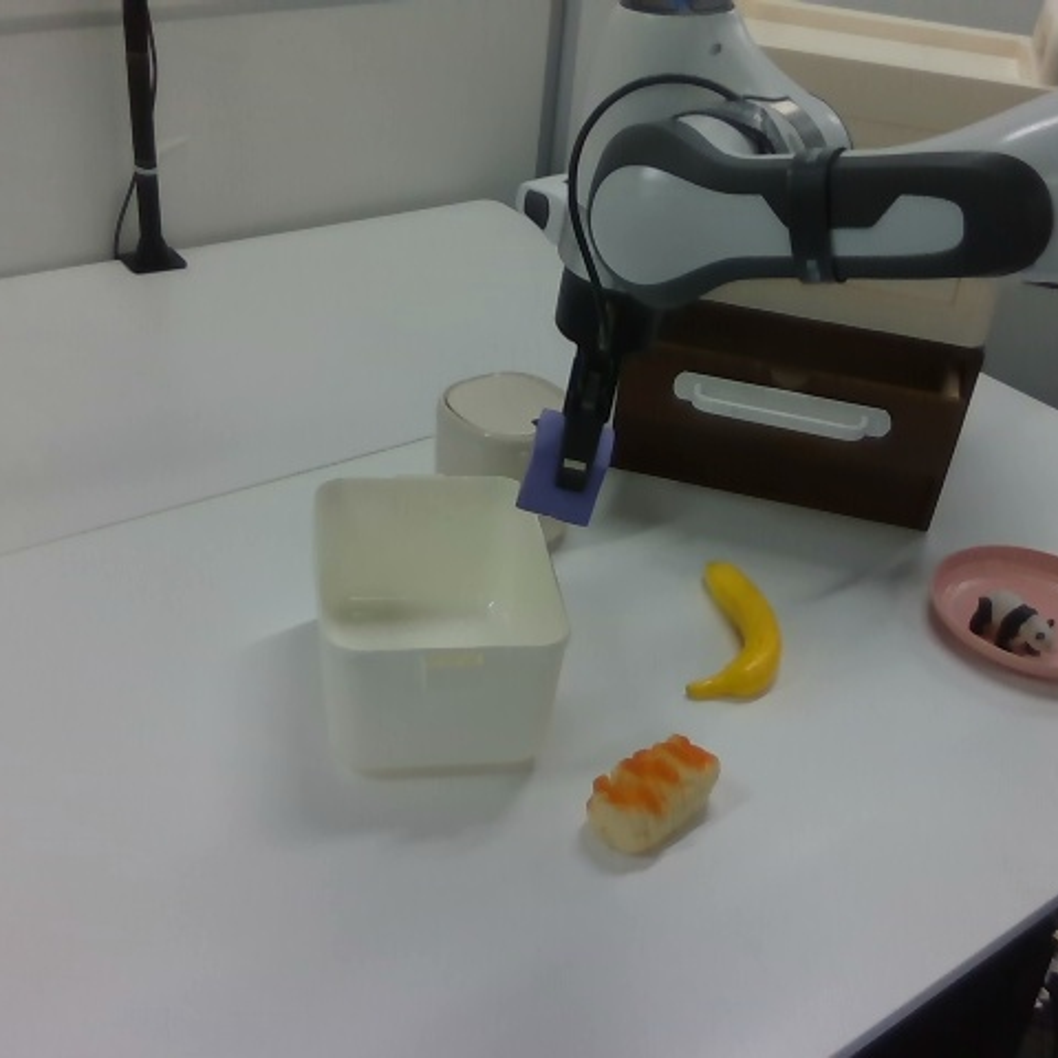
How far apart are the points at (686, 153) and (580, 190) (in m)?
0.162
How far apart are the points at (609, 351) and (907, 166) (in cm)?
30.9
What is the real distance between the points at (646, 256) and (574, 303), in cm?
18.4
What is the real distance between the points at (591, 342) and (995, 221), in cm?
34.0
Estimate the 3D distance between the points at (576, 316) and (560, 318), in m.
0.018
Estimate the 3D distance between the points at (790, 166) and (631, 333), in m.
0.250
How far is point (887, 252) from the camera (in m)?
0.665
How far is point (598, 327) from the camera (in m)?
0.915
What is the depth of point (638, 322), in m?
0.914
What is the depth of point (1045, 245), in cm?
63.5
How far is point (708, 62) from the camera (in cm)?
78.7
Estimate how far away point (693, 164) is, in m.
0.709
